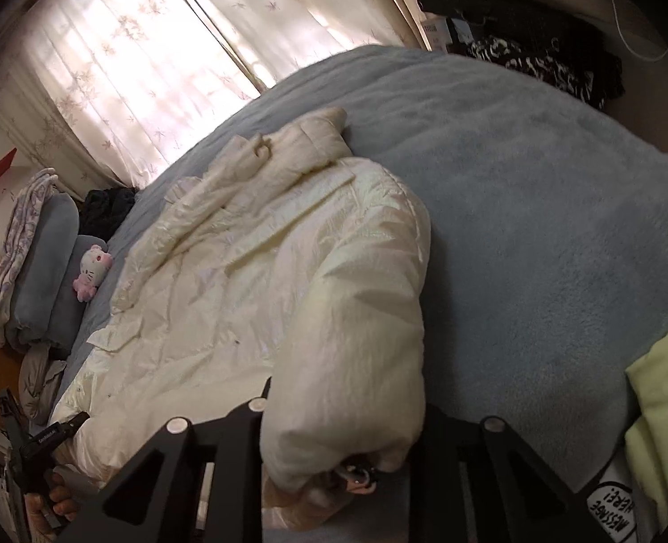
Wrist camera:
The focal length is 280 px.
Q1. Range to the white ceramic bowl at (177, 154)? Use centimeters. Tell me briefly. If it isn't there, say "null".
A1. null

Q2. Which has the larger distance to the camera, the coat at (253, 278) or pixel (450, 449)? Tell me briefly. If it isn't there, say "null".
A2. I'd go with the coat at (253, 278).

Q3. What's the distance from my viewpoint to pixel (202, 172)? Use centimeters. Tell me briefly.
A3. Looks like 70.5 centimeters.

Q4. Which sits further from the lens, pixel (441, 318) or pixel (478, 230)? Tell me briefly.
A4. Probably pixel (478, 230).

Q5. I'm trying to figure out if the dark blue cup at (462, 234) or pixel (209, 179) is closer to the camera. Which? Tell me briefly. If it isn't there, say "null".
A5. null

